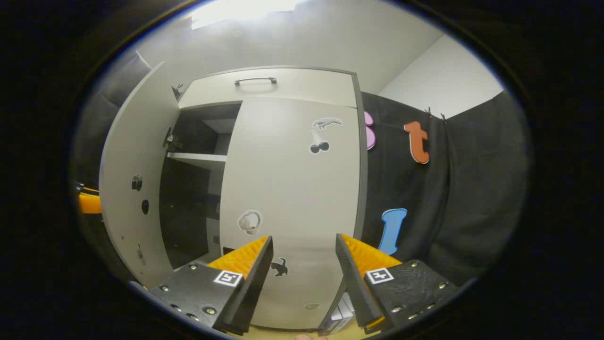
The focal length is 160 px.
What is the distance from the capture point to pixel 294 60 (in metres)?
1.311

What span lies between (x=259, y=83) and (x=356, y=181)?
365mm

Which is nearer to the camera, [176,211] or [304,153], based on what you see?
[304,153]

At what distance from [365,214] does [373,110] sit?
58.2 cm

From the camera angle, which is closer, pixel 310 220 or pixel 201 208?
pixel 310 220

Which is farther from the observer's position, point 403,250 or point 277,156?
point 403,250

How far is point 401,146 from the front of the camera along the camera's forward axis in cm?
63.0

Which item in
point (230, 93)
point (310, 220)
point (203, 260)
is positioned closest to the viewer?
point (310, 220)

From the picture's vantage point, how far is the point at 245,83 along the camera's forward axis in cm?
32.7

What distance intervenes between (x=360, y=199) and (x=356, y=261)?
196 mm

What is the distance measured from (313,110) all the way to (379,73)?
6.473 feet

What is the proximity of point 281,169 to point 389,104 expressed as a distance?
0.800m

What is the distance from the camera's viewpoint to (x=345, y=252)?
10.9cm

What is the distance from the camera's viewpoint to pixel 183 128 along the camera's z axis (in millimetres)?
357

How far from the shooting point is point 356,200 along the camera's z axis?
27.2cm

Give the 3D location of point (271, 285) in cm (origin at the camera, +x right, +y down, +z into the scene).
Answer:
(-6.8, 27.2, 23.5)

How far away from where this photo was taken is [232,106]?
330mm

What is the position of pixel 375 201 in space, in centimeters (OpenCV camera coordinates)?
(31.0, 13.6, 59.1)

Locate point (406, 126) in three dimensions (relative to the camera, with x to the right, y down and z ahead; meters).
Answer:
(0.560, -0.289, 0.649)

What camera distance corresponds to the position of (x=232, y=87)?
325 millimetres

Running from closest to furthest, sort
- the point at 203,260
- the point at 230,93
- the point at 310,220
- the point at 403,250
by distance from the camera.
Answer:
1. the point at 310,220
2. the point at 230,93
3. the point at 203,260
4. the point at 403,250

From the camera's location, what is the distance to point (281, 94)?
0.321 m

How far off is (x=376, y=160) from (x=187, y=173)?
0.761 metres
